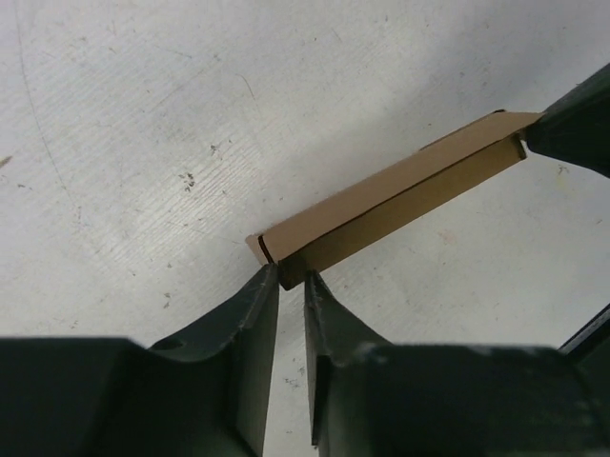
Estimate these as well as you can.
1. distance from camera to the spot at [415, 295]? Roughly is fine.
The camera is 26 cm from the spot at [415, 295].
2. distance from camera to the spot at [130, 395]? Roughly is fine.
The camera is 3 cm from the spot at [130, 395].
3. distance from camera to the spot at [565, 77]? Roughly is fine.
The camera is 26 cm from the spot at [565, 77].
